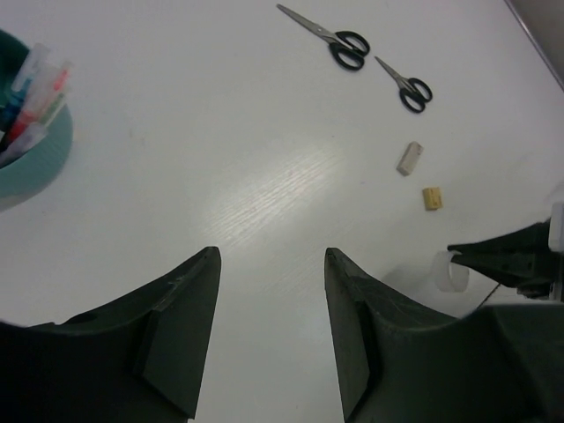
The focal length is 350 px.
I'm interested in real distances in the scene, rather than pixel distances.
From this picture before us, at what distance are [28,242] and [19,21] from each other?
26.1 centimetres

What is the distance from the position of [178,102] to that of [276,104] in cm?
13.1

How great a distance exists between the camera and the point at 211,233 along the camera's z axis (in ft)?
1.391

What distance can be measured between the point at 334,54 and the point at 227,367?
461mm

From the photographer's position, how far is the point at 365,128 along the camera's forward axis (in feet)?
1.697

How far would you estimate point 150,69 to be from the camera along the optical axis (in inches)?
17.15

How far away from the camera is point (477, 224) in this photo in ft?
1.808

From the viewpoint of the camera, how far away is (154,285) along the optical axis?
0.099 m

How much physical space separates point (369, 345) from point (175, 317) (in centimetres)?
5.0

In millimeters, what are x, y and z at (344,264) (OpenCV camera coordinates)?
(20, 17, 117)

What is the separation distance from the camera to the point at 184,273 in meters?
0.109

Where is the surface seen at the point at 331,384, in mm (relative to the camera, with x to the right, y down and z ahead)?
(60, 215, 436)

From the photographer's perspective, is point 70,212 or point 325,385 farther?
point 325,385

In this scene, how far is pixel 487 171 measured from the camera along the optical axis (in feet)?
1.894

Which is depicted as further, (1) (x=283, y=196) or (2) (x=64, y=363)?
(1) (x=283, y=196)

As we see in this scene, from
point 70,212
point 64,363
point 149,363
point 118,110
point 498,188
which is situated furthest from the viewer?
point 498,188

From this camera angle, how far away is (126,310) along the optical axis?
81 millimetres
